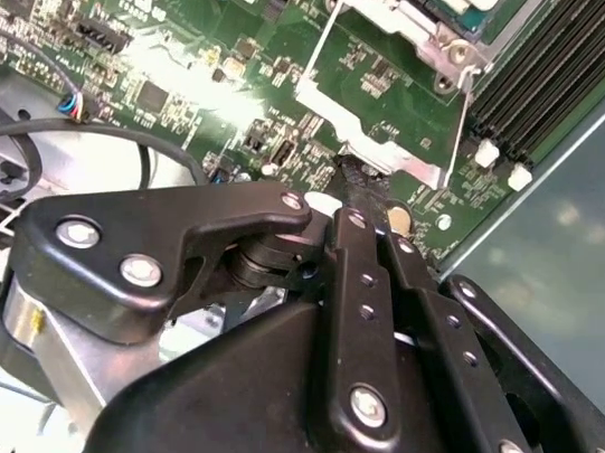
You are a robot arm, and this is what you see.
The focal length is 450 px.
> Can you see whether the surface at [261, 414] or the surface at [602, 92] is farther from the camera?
surface at [602, 92]
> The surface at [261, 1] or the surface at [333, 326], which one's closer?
surface at [333, 326]
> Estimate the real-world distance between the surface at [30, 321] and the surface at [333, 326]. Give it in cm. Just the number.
5
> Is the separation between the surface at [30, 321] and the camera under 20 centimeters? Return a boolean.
true
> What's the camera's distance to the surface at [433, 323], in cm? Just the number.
9
